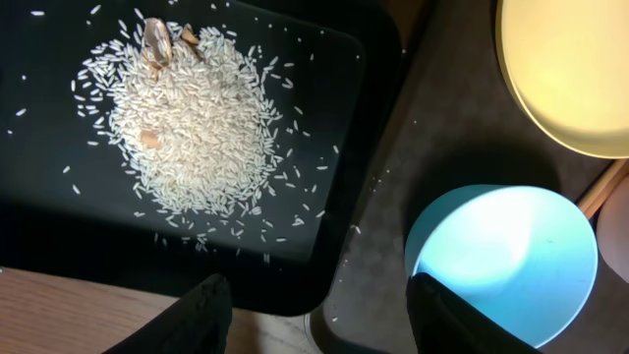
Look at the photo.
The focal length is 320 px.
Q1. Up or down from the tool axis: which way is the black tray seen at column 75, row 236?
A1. Move the gripper down.

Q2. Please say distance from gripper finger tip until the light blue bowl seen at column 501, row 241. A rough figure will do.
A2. The gap is 8 inches.

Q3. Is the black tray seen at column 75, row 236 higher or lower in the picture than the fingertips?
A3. In the picture, the black tray seen at column 75, row 236 appears higher than the fingertips.

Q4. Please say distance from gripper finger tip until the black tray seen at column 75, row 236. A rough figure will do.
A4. The gap is 8 inches.

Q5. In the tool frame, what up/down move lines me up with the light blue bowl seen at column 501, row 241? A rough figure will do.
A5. It's 3 inches down in the gripper's frame.

